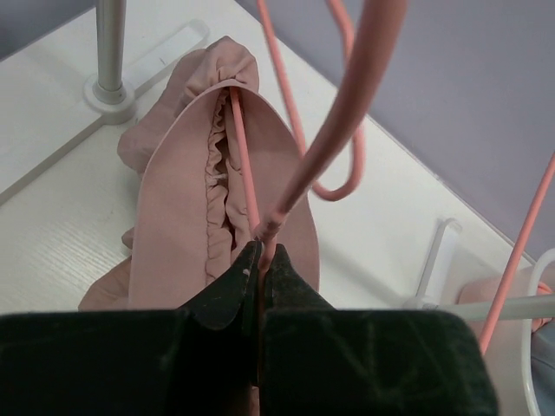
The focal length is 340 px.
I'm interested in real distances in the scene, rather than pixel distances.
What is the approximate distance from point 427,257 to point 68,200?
521mm

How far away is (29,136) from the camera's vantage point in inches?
14.77

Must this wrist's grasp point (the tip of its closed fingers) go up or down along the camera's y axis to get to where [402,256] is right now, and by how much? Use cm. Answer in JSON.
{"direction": "down", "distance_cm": 5.4}

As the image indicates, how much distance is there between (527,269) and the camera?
0.45 metres

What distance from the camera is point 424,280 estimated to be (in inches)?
20.89

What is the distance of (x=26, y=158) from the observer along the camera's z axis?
1.181ft

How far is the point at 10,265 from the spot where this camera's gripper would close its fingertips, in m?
0.33

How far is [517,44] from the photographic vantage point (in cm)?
42.4

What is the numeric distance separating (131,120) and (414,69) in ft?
1.36

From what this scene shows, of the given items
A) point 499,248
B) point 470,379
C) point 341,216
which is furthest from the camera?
point 499,248

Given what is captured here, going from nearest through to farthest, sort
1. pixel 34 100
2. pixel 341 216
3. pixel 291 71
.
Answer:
1. pixel 34 100
2. pixel 341 216
3. pixel 291 71

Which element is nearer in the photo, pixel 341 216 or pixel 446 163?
pixel 341 216

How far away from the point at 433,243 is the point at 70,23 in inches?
24.69

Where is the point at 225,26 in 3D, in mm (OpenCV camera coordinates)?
(-88, -299, 539)

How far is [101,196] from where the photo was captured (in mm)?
389

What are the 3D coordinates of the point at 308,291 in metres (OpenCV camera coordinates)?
(0.008, 0.021, 0.090)

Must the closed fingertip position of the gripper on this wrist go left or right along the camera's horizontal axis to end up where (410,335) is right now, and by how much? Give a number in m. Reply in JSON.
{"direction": "right", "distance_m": 0.018}

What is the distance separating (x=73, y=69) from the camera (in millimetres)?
422

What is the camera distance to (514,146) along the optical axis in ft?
1.71

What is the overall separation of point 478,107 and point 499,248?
0.29 meters

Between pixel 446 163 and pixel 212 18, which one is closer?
pixel 212 18

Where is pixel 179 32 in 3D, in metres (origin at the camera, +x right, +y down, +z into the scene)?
(-0.144, -0.260, 0.485)

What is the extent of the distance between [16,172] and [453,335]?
43.7cm

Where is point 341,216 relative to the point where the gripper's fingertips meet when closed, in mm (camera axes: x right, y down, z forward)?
(98, -11, 364)

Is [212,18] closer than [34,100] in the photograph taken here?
No

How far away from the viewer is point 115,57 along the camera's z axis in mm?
341

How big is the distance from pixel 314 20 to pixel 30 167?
443 millimetres
